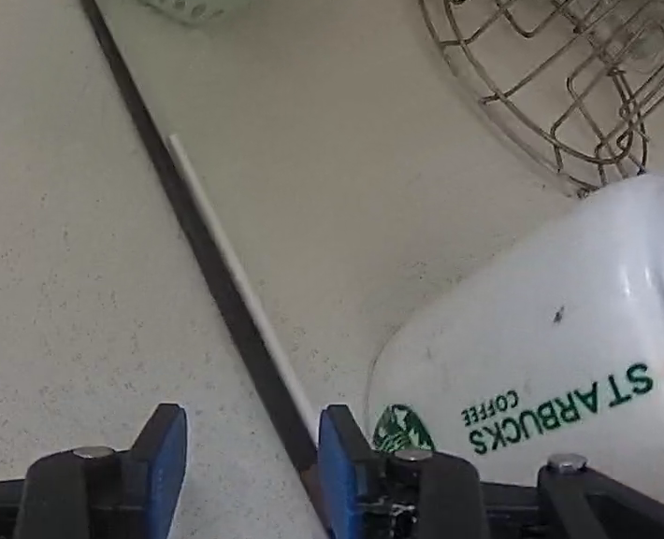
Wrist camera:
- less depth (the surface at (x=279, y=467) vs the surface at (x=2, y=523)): the surface at (x=2, y=523)
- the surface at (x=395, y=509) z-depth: 10cm
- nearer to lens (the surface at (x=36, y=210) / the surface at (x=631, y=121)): the surface at (x=36, y=210)
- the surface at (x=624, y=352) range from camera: 14cm
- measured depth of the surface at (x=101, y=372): 18cm
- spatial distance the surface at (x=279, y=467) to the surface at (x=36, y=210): 10cm
